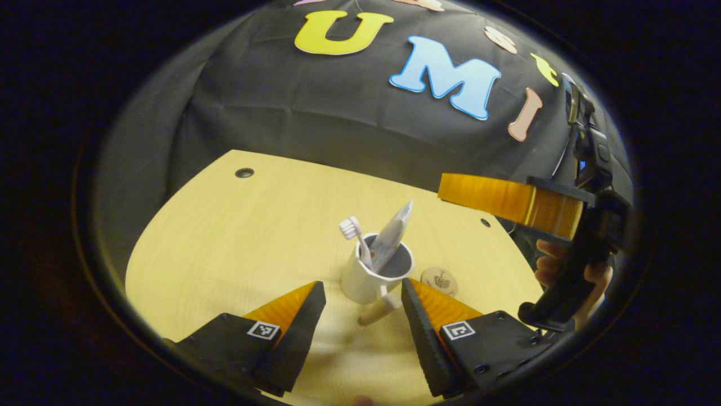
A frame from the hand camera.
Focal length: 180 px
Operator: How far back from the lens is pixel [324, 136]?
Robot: 62.0 cm
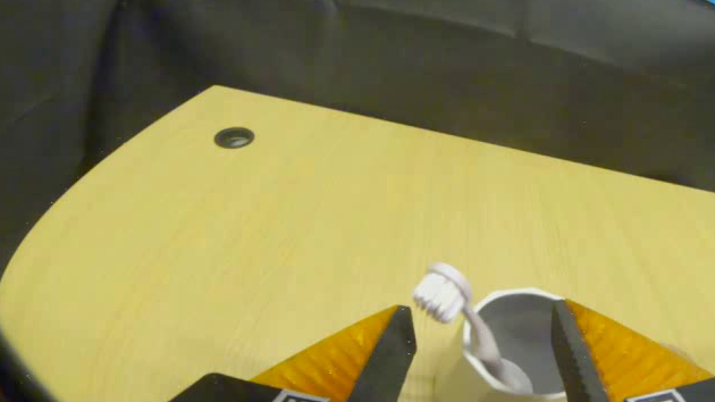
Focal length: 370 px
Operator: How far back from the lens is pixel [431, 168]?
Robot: 52.5 cm
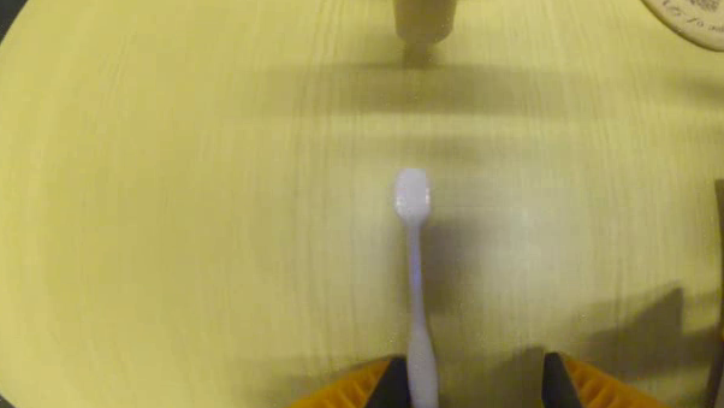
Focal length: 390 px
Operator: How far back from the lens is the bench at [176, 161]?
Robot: 17.2 cm
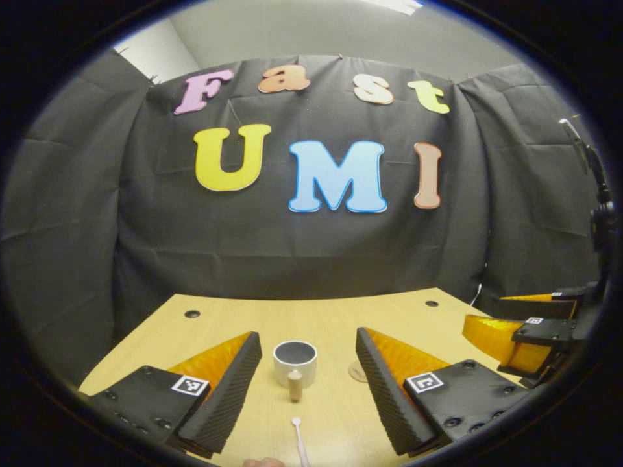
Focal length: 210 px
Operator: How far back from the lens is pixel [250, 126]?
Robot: 67.0 cm
